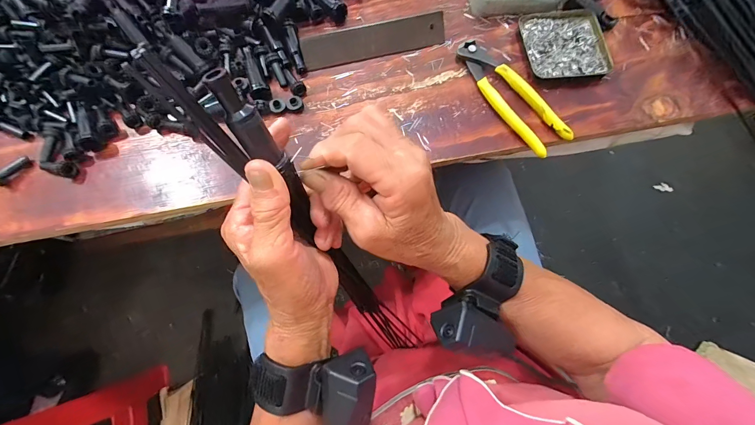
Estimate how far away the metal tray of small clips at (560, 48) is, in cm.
39.3
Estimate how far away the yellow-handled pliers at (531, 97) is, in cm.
37.2
